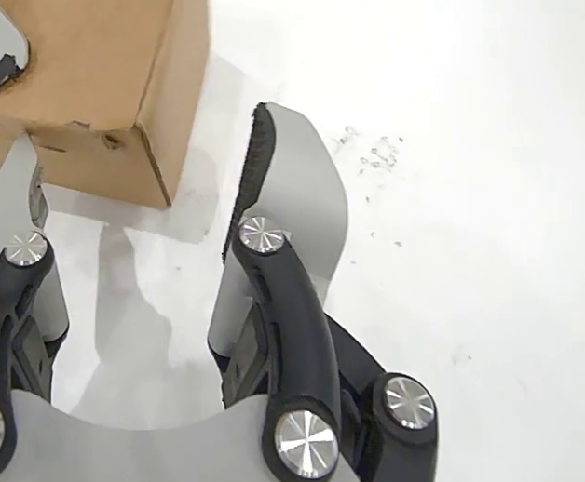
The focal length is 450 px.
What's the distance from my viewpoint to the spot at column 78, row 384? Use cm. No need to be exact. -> 16 cm
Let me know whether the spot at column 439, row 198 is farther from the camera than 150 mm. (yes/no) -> Yes
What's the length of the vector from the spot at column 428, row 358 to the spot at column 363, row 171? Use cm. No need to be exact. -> 7 cm
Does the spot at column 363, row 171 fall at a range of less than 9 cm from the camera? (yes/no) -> No
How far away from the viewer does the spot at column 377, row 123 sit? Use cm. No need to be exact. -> 20 cm
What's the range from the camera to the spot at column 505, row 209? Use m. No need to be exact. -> 0.20 m
